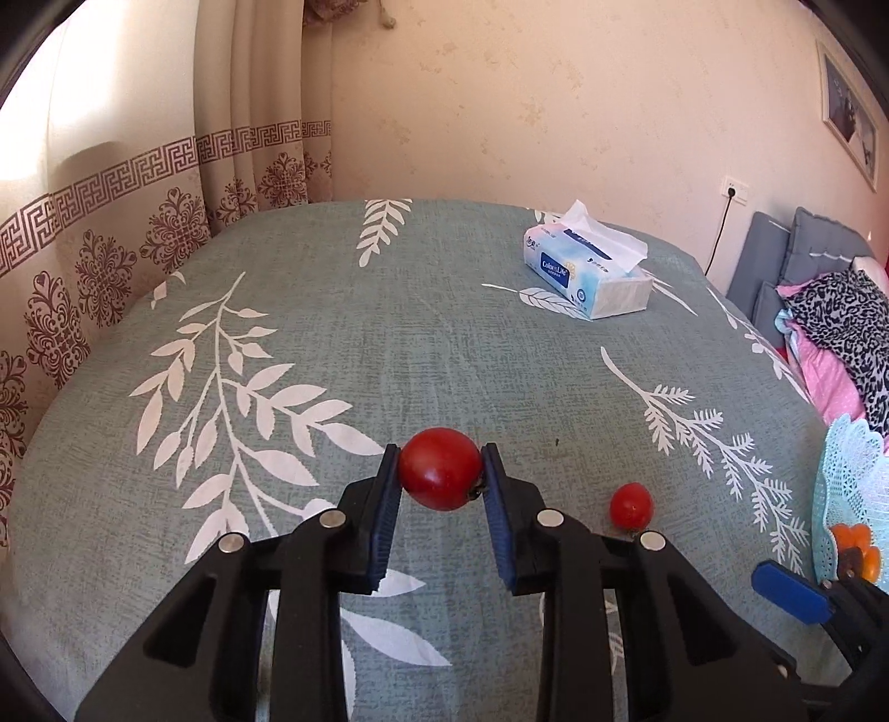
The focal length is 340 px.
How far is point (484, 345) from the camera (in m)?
0.259
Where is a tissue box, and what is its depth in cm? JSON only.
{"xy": [569, 261], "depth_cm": 29.9}
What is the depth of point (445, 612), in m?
0.125
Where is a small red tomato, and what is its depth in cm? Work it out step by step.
Location: (439, 465)
Endpoints: (400, 453), (477, 482)
Span in pixels = sqrt((477 - 400)^2 + (482 - 453)^2) = 82 px
Actual span: about 2.7 cm
Distance = focal length * actual span / span in pixels = 340 * 2.7 / 82 = 11.2 cm
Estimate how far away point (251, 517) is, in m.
0.148
